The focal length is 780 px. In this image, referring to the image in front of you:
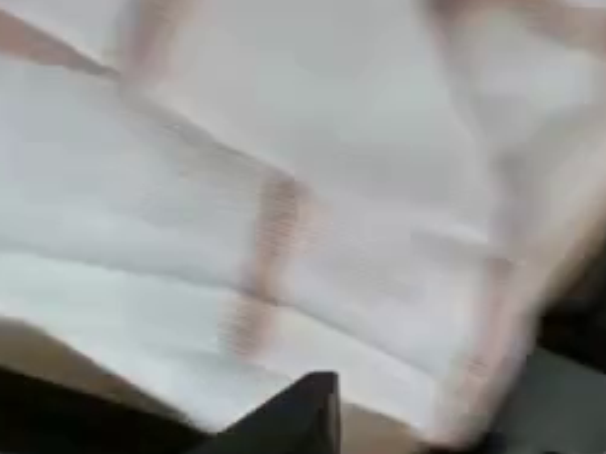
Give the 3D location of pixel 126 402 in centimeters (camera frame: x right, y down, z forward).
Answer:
(-3.6, 3.7, 17.0)

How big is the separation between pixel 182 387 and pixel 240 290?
27 mm

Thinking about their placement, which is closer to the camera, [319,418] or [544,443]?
[319,418]

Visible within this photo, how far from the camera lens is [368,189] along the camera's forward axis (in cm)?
13.8

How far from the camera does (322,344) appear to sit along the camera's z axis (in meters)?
0.150

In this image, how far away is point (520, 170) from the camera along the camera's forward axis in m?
0.143

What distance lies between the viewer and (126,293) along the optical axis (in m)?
0.139

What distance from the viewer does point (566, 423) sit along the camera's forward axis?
167mm

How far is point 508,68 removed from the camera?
0.434 feet

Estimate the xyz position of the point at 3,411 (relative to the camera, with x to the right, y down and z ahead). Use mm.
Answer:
(-59, 37, 163)

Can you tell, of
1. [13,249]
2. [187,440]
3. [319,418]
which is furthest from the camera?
[187,440]

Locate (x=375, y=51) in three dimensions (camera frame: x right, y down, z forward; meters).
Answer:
(0.012, -0.028, 0.127)

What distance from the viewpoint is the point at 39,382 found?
168 millimetres

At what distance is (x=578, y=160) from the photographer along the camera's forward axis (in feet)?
0.463

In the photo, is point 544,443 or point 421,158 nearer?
point 421,158

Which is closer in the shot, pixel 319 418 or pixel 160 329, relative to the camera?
pixel 319 418

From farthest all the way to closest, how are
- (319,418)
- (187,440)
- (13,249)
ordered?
(187,440) > (13,249) > (319,418)

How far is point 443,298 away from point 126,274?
0.058 meters

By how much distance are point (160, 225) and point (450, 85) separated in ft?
0.178

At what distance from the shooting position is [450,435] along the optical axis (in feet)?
0.546

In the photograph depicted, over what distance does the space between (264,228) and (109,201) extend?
2.5 cm

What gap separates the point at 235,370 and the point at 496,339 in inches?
2.07

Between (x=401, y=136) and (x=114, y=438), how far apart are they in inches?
3.44
